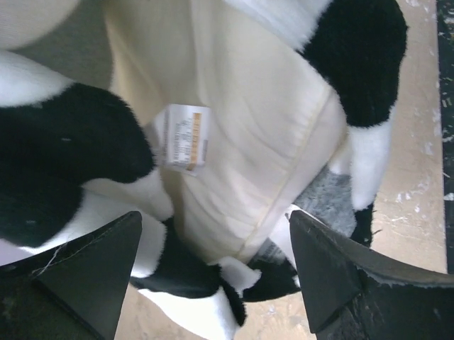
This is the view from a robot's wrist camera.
**Question:** What lateral correction lines the TCP up with the paper tag at pixel <181, 125> in mm? Reply in plain English.
**Answer:** Maybe 22mm to the left.

**Question:** How far does the arm still need to advance before the fingertips are even with the paper tag at pixel <181, 125> in mm? Reply in plain English.
**Answer:** I'd say 58mm.

